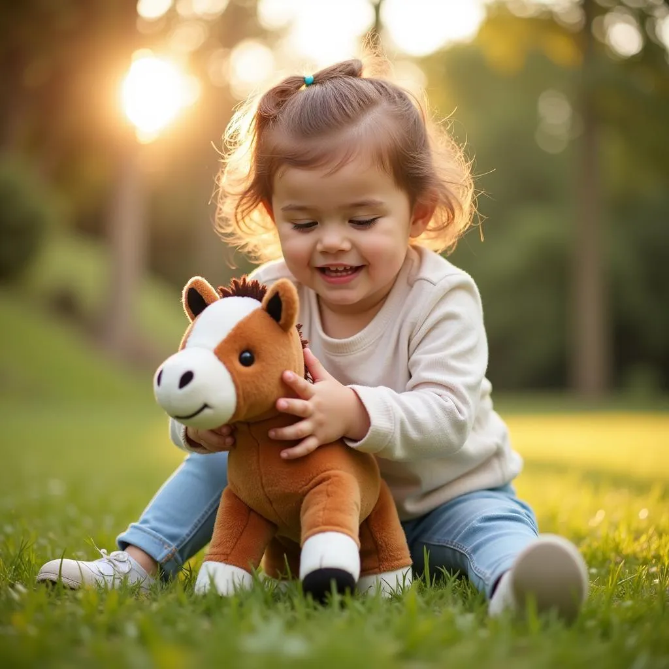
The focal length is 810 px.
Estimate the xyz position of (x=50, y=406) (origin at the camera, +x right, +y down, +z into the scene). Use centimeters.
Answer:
(-403, 102, 1152)

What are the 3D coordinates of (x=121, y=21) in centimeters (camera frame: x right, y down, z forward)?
(-405, -596, 1545)

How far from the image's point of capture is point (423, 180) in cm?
256

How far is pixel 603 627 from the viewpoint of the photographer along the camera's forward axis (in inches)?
69.5

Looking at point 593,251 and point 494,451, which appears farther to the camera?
point 593,251

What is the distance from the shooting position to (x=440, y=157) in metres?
2.70

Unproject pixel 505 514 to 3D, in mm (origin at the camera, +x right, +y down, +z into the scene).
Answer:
(495, 520, 2346)

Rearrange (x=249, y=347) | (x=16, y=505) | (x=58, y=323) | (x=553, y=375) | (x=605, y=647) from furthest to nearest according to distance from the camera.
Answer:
(x=553, y=375)
(x=58, y=323)
(x=16, y=505)
(x=249, y=347)
(x=605, y=647)

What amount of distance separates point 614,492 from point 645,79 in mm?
13517

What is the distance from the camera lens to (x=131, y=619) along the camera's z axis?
5.64 feet

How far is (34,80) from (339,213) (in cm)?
1699

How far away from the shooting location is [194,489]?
251 cm

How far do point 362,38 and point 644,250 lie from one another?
73.1 feet

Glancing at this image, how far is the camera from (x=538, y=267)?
80.3ft

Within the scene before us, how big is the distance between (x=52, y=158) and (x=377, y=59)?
57.8 ft

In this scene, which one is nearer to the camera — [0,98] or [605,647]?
[605,647]

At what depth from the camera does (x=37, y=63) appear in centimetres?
1659

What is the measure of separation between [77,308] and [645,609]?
51.0 ft

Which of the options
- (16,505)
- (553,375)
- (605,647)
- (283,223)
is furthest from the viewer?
(553,375)

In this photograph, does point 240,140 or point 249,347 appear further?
point 240,140

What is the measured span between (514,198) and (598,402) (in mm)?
12881

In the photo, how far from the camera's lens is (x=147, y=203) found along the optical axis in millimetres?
25141

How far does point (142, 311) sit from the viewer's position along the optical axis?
61.1ft
